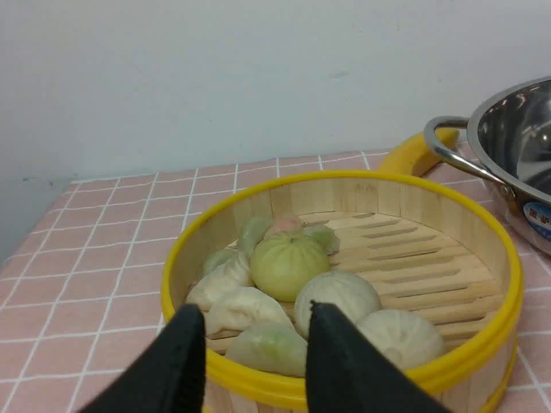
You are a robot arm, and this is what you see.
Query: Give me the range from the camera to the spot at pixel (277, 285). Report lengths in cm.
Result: Around 34.5 cm.
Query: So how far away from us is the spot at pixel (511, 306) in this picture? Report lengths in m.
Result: Around 0.272 m.
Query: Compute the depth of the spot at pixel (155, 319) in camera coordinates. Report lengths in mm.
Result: Around 383 mm.
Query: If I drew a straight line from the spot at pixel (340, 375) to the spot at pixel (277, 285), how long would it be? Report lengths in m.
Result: Around 0.260 m.
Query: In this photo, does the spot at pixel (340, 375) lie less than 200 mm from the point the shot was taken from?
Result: Yes.
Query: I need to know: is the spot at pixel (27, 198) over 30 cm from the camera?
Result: Yes.
